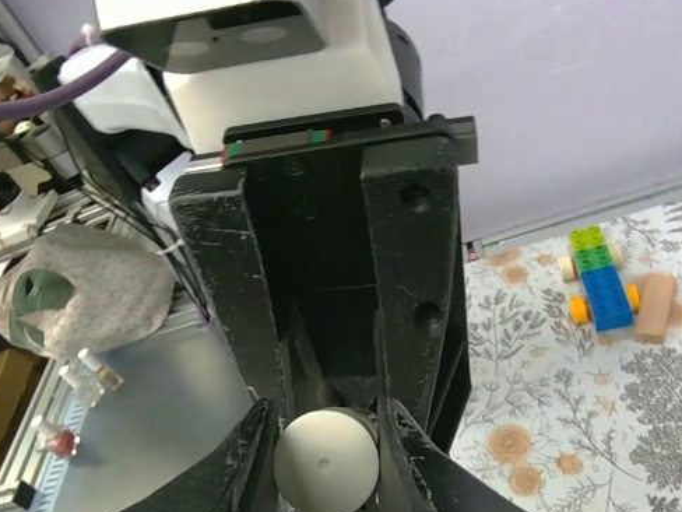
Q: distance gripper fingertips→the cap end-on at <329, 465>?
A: 2.2 centimetres.
